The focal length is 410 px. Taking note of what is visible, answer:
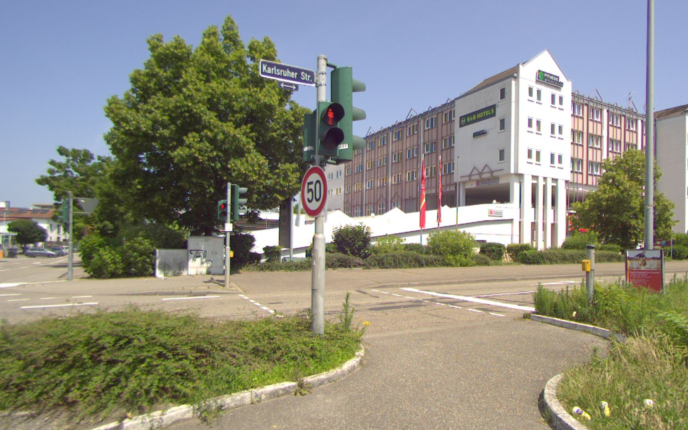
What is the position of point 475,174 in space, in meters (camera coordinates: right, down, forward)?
(13.61, -4.01, 42.39)

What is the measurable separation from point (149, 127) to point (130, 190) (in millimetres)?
3190

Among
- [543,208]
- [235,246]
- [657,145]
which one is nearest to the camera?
[235,246]

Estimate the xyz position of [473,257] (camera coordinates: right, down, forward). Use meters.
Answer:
(7.75, 2.47, 24.22)

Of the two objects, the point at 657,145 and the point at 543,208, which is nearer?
the point at 543,208

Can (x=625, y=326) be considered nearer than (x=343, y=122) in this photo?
No

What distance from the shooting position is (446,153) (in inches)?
1868

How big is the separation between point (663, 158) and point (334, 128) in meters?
59.0

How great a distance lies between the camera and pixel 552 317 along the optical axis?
24.2 ft

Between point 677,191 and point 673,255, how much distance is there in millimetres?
17332

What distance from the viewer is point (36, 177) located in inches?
1388

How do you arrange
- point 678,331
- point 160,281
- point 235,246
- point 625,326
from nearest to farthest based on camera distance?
point 678,331
point 625,326
point 160,281
point 235,246

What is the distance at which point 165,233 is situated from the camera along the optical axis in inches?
679

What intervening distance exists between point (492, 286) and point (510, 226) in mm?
26680

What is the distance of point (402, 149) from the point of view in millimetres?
55483

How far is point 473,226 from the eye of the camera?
36686 millimetres

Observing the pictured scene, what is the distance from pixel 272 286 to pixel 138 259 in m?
6.35

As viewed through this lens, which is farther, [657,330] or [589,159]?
[589,159]

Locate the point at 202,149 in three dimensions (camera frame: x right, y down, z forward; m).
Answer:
(-5.07, -2.27, 15.40)

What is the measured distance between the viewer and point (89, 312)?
9235 mm

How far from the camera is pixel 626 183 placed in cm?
3122

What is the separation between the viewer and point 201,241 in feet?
56.1

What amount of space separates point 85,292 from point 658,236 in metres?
42.8
